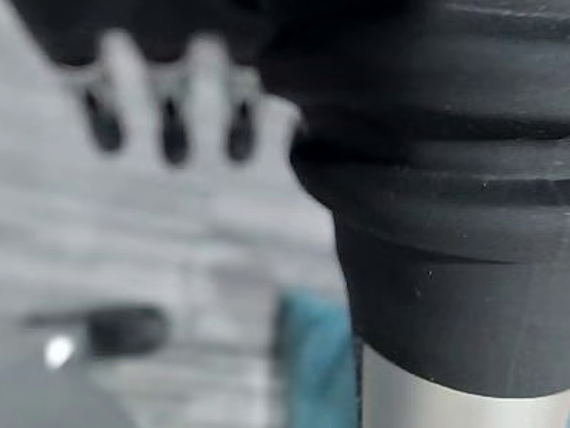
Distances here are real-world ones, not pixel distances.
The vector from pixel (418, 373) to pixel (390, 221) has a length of 4.2 cm.
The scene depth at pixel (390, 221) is 8.4 cm.
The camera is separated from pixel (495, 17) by 7.0 cm.
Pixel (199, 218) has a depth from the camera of 62.8 cm.
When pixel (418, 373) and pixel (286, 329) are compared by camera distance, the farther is pixel (286, 329).
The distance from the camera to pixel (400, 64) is 7.2 cm.
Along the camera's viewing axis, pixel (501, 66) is 7.0 cm out.
